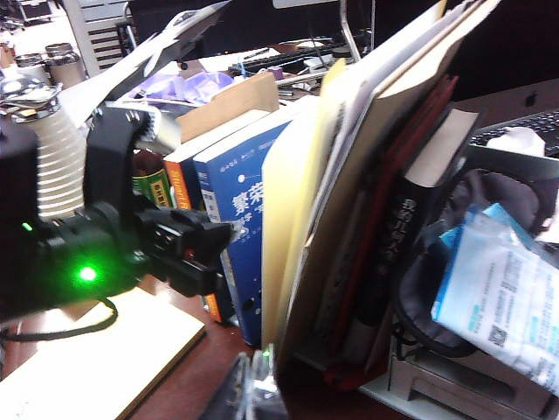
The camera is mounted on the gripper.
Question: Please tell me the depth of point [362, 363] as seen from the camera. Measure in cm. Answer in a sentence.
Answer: In camera coordinates, point [362, 363] has a depth of 41 cm.

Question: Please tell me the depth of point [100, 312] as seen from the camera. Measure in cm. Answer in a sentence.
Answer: In camera coordinates, point [100, 312] has a depth of 49 cm.

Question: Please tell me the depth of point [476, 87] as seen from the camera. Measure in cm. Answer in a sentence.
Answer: In camera coordinates, point [476, 87] has a depth of 68 cm.

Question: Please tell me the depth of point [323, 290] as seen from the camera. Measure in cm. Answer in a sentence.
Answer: In camera coordinates, point [323, 290] has a depth of 39 cm.

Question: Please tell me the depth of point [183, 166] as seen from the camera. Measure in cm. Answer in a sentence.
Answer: In camera coordinates, point [183, 166] has a depth of 36 cm.

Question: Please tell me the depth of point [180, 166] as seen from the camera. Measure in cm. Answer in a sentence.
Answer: In camera coordinates, point [180, 166] has a depth of 36 cm.

